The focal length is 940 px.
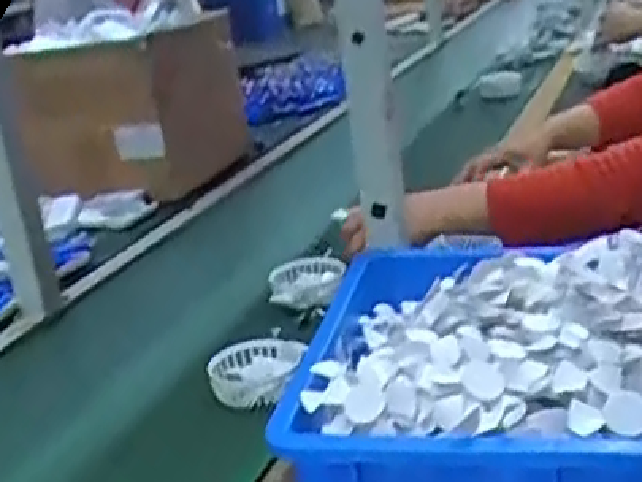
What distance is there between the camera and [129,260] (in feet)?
4.256

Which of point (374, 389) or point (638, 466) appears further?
point (374, 389)

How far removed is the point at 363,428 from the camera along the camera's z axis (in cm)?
66.4

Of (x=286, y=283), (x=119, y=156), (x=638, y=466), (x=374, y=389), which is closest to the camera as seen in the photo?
(x=638, y=466)

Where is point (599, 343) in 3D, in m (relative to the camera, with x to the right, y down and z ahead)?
(0.204, 0.075, 0.680)

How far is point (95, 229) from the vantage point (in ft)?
4.566

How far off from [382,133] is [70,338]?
1.932ft

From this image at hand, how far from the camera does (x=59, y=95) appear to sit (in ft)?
5.008

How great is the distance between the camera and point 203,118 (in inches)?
61.75

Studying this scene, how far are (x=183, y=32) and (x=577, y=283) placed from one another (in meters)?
0.871

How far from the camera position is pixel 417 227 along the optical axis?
1.196 metres

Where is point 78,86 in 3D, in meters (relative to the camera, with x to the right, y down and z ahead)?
(-0.384, -0.244, 1.511)

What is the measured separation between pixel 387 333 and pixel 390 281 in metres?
0.124

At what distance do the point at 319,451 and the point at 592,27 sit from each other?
1.908 m

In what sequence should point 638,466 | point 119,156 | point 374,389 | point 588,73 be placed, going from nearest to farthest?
1. point 638,466
2. point 374,389
3. point 119,156
4. point 588,73

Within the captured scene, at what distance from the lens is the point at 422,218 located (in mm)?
1172

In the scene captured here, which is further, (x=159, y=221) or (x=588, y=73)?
(x=588, y=73)

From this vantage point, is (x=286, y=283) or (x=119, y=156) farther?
(x=119, y=156)

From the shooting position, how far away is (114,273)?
1288mm

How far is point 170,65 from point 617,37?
1184 mm

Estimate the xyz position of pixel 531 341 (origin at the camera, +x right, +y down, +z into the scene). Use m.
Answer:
(0.166, 0.079, 0.734)

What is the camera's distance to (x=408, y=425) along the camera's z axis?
26.31 inches

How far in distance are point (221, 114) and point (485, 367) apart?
100.0 centimetres
